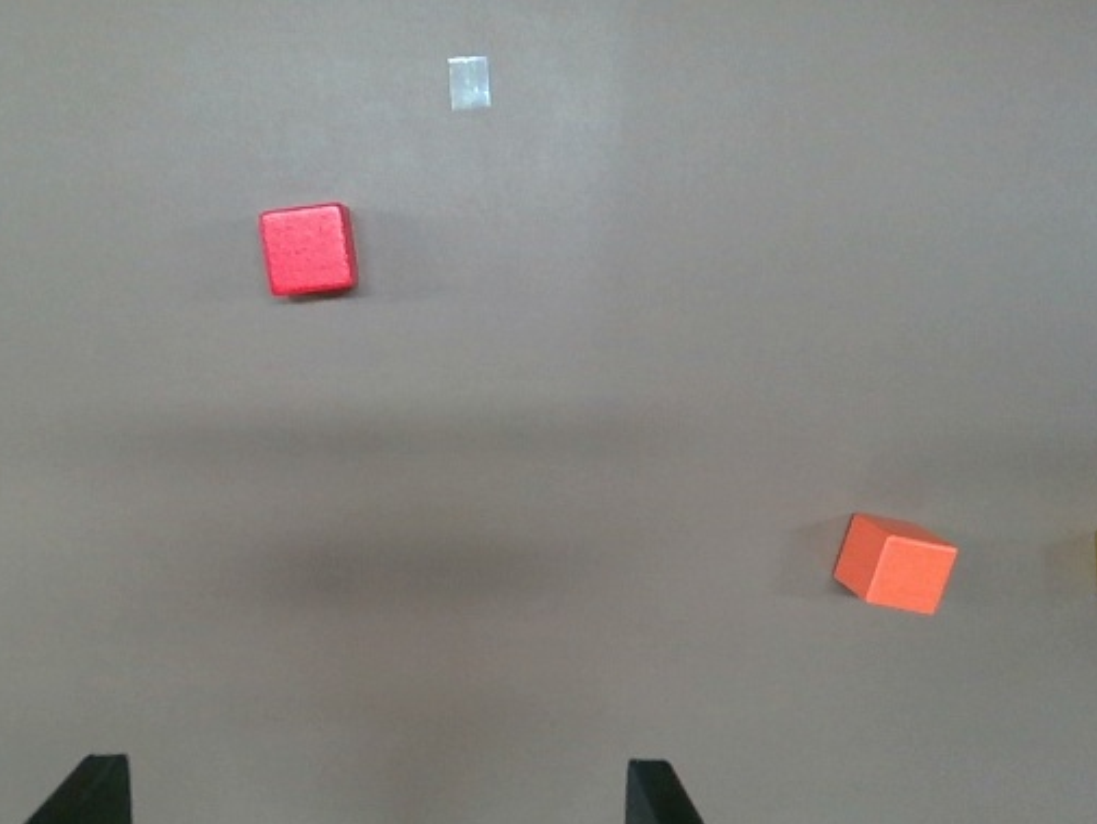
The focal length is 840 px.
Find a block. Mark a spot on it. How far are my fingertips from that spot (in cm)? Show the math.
Where the fingertips would meet: at (382, 777), depth ≈ 16.4 cm
Block: at (893, 564), depth ≈ 55.1 cm
Forward = object depth - fingertip depth = 55.1 - 16.4 = 38.7 cm
Right of the fingertips ≈ 31.3 cm
Down from the fingertips ≈ 0.7 cm
Straight-line distance = sqrt(forward^2 + right^2 + down^2) = sqrt(38.7^2 + 31.3^2 + 0.7^2) = 49.8 cm
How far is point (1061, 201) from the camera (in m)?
0.54
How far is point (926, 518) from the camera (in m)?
0.59
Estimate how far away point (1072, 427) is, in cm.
57.9
